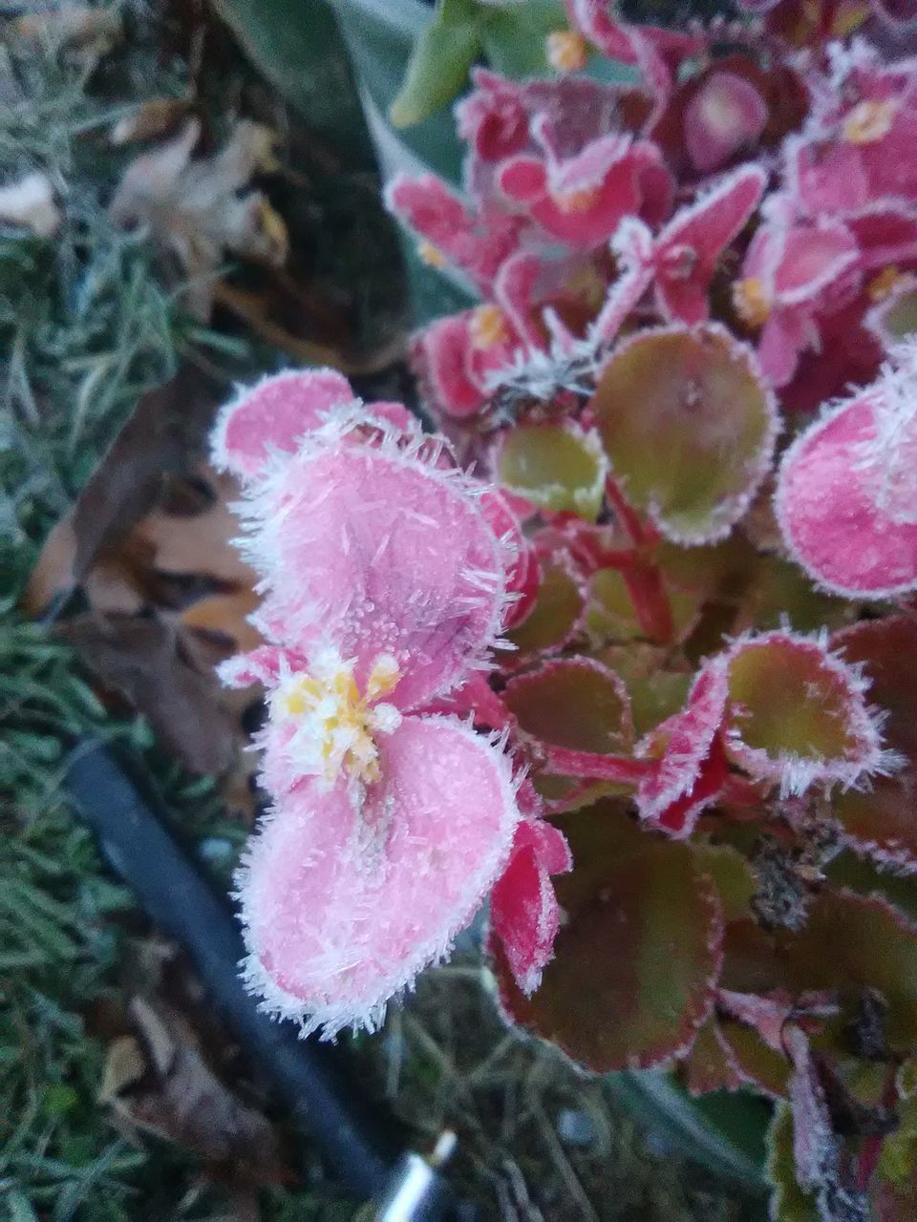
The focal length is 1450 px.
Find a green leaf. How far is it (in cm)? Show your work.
Pixel: (624, 948)
Edges: (604, 1070), (624, 804)
Apparent size = sqrt((624 - 604)**2 + (1070 - 804)**2) = 267 px
Physical size ~ 2.2 cm
Distance from the camera = focal length * physical size / apparent size = 1450 * 2.2 / 267 = 11.9 cm
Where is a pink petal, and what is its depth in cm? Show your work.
Pixel: (375, 876)
Edges: (266, 1003), (488, 745)
Apparent size = sqrt((488 - 266)**2 + (1003 - 745)**2) = 340 px
Physical size ~ 2.2 cm
Distance from the camera = focal length * physical size / apparent size = 1450 * 2.2 / 340 = 9.4 cm
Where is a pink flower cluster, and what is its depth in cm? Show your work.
Pixel: (375, 707)
Edges: (336, 375), (380, 1016)
Apparent size = sqrt((380 - 336)**2 + (1016 - 375)**2) = 643 px
Physical size ~ 4.2 cm
Distance from the camera = focal length * physical size / apparent size = 1450 * 4.2 / 643 = 9.5 cm
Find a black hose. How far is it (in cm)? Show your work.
Pixel: (218, 970)
Edges: (74, 750), (383, 1190)
Apparent size = sqrt((383 - 74)**2 + (1190 - 750)**2) = 538 px
Physical size ~ 6.1 cm
Distance from the camera = focal length * physical size / apparent size = 1450 * 6.1 / 538 = 16.4 cm
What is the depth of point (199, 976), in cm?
17.0
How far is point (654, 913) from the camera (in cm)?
11.9
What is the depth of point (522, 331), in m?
0.135
